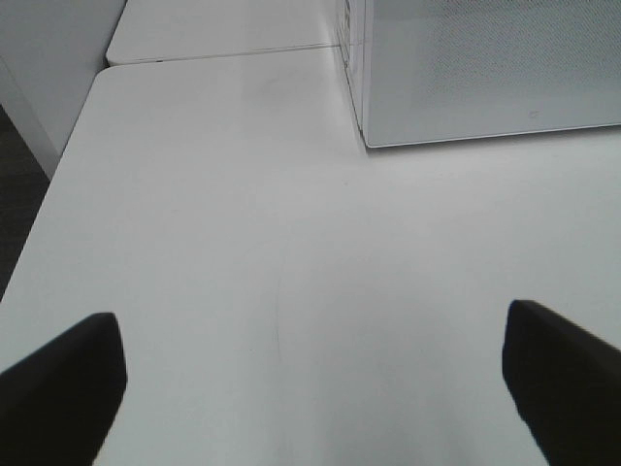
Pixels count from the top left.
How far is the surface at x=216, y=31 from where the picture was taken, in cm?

Its depth is about 77.7 cm.

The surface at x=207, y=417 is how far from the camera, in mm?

352 mm, roughly.

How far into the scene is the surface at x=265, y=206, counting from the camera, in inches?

19.6 in, roughly.

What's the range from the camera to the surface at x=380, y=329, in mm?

About 392 mm.

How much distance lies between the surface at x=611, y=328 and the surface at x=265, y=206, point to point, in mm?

Roughly 322 mm.

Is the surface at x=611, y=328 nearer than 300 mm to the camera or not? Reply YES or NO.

NO

